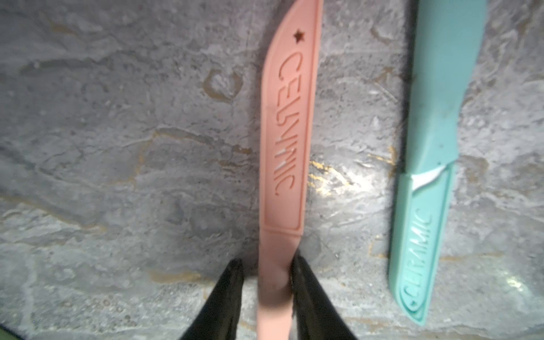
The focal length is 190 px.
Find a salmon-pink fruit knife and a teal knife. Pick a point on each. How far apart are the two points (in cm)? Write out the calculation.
Salmon-pink fruit knife: pixel (289, 71), depth ~ 6.2 cm
Teal knife: pixel (450, 24), depth ~ 5.8 cm
Offset in the image plane ~ 5.0 cm
Depth offset = 6.2 - 5.8 = 0.4 cm
Distance = sqrt(offset in the image plane**2 + depth offset**2) = sqrt(5.0**2 + 0.4**2) = 5.0 cm
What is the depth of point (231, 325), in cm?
7.5
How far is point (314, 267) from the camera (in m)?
0.09
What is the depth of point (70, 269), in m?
0.09
